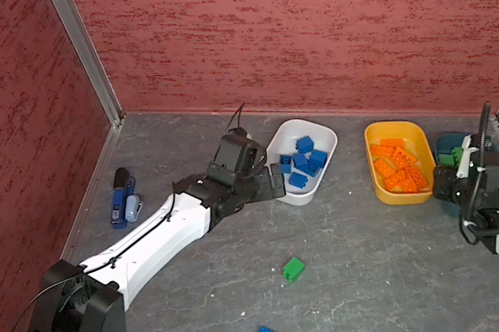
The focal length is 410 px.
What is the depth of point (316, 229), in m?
0.993
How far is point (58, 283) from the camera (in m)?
0.421
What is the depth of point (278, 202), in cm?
103.6
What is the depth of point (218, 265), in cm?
93.3
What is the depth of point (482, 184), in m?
0.681
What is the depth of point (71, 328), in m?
0.452
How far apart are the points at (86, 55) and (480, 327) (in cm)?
115.0
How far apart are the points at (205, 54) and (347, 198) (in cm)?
54.2
